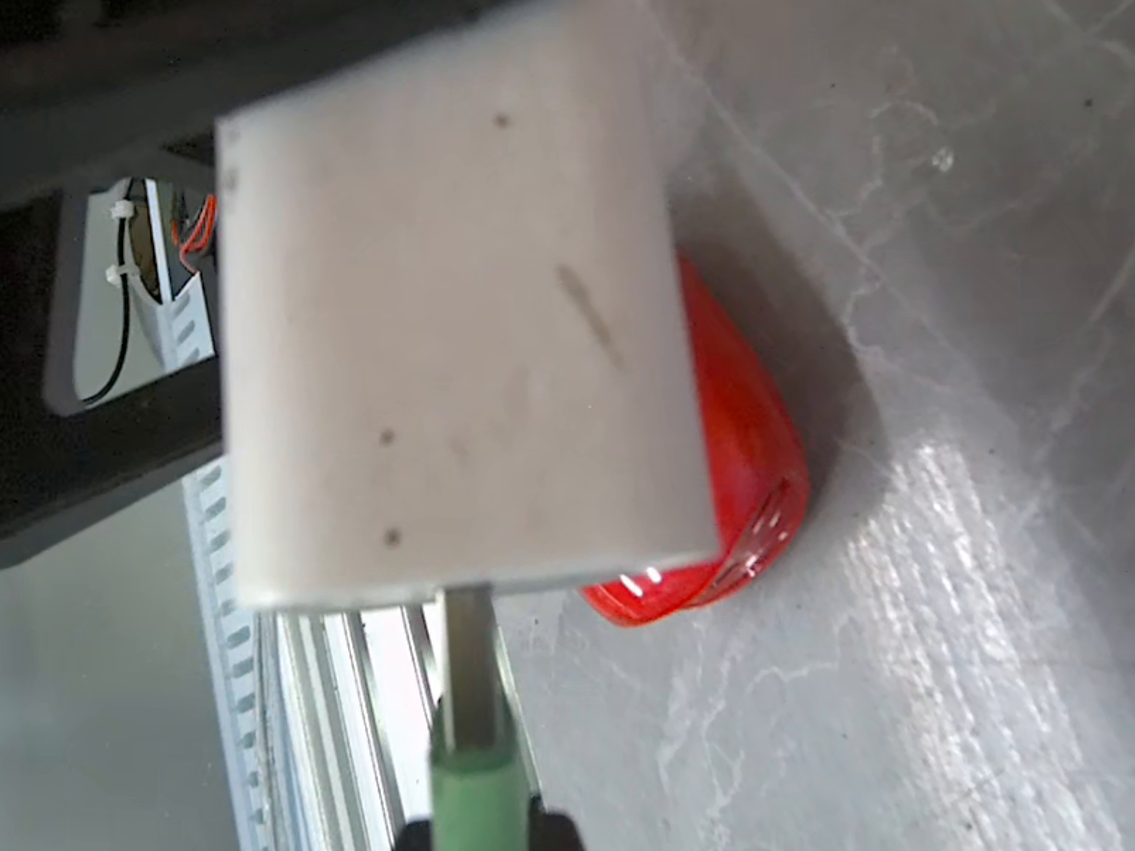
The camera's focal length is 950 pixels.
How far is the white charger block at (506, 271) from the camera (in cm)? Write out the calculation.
Real size ≈ 3.0 cm
Edges: (223, 313), (671, 247)
Apparent size = √((671 - 223)² + (313 - 247)²) = 453 px
Depth = focal length · real size / apparent size = 950 · 3.0 / 453 = 6.3 cm
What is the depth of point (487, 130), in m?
0.06
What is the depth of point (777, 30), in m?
0.19
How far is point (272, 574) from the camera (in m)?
0.06
